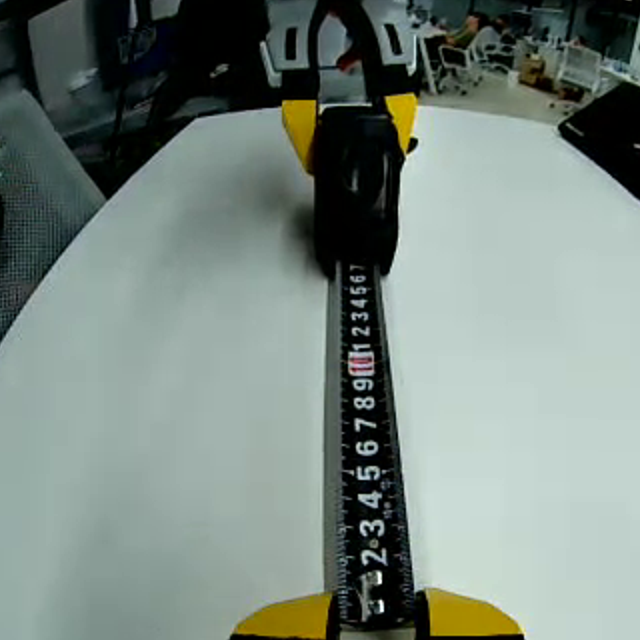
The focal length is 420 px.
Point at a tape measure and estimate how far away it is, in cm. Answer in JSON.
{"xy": [371, 527], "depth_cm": 13.2}
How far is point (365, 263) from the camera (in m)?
0.22
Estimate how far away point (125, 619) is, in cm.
11.3
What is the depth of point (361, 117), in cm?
18.9
